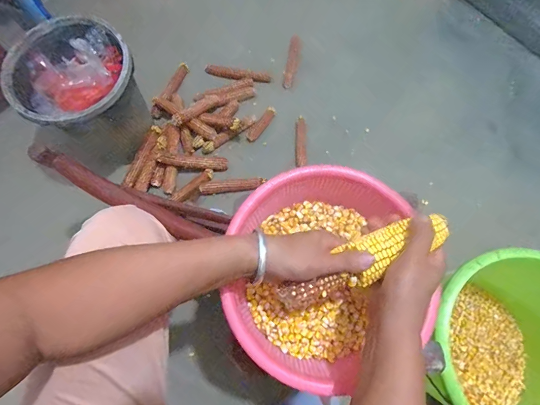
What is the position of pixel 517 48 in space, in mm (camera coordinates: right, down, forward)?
(834, -521, 1081)

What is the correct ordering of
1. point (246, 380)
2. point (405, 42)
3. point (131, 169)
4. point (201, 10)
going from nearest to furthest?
point (246, 380), point (131, 169), point (405, 42), point (201, 10)

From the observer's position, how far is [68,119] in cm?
66.8

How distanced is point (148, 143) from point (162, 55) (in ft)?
2.695

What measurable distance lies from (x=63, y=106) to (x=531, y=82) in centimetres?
137.4

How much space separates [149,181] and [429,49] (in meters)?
1.064

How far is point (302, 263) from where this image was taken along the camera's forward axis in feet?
1.111

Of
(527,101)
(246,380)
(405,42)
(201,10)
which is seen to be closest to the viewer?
(246,380)

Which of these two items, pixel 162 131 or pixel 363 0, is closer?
pixel 162 131

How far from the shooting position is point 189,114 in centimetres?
92.6

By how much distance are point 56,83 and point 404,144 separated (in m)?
0.981

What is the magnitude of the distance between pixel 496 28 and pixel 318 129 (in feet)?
2.406

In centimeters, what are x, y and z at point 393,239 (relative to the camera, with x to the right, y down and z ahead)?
(13.8, 4.2, 35.8)

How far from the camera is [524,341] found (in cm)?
72.5

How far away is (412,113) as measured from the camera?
1.091 m

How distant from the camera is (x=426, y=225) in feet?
1.126

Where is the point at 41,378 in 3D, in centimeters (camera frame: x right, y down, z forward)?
(-23.6, 18.2, 33.0)

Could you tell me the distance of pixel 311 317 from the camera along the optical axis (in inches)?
16.96

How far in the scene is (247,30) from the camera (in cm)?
142.3

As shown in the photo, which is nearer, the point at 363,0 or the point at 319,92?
the point at 319,92

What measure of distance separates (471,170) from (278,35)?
0.945 metres

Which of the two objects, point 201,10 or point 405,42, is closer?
point 405,42

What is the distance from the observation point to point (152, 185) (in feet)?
3.004
